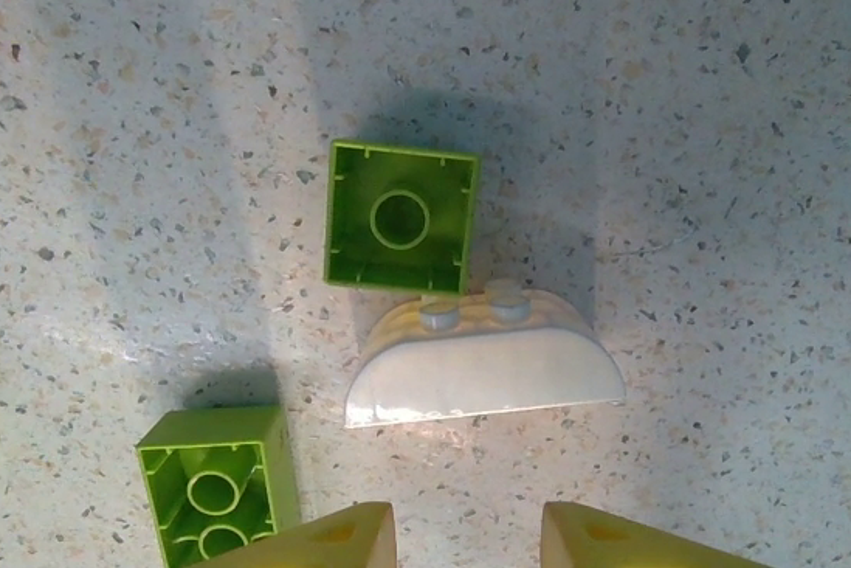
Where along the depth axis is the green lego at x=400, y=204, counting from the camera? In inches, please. ~5.4 in
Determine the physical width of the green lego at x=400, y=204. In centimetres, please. ~3.2 cm
